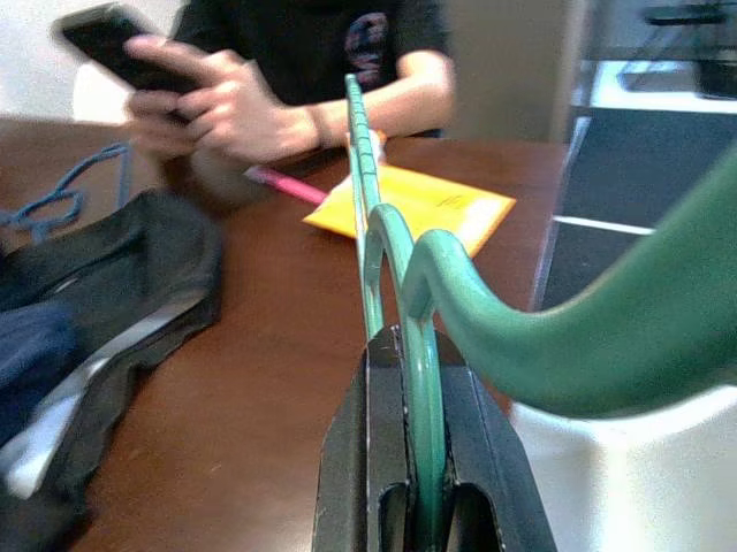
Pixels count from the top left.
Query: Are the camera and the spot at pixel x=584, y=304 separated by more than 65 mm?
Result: no
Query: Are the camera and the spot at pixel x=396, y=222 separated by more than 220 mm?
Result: no
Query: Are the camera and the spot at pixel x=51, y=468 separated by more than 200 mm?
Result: yes
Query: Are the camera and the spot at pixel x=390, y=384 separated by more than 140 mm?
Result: no
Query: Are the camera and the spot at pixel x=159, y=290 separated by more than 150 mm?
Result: yes
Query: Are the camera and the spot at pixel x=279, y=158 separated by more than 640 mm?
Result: no
